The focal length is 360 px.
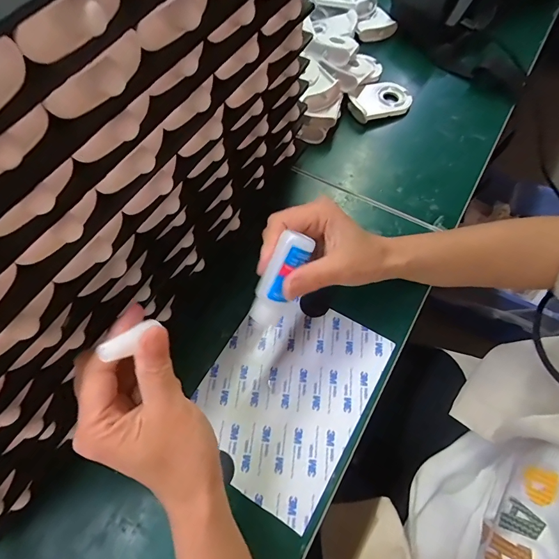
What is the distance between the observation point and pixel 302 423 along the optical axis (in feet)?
1.038

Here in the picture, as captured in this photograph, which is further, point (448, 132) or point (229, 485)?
point (448, 132)

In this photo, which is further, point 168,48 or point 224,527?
point 224,527

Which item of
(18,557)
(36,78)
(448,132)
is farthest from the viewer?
(448,132)

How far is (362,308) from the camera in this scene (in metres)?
0.357

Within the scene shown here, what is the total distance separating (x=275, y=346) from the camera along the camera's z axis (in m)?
0.347

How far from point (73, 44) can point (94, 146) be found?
5.2 centimetres

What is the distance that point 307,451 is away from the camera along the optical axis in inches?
12.10

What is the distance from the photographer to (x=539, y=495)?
0.864 feet

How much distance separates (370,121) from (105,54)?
1.199ft

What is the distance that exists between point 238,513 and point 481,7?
0.731 meters

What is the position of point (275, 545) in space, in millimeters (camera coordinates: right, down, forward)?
(-3, 203, 278)

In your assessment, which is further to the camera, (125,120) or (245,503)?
(245,503)

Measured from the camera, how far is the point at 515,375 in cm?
38.7

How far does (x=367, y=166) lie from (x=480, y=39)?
0.899 ft

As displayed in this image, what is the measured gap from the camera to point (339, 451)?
0.306 metres

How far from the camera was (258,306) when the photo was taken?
0.274 m

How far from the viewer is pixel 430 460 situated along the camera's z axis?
0.436 metres

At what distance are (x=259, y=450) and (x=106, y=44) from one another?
0.970 ft

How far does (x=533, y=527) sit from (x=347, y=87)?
470mm

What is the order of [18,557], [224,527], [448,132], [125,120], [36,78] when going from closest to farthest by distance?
1. [36,78]
2. [125,120]
3. [224,527]
4. [18,557]
5. [448,132]

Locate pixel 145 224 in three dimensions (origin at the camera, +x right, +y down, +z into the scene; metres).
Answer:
(-0.100, -0.041, 0.273)

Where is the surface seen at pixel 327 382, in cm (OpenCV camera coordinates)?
(4.3, 9.3, 33.1)
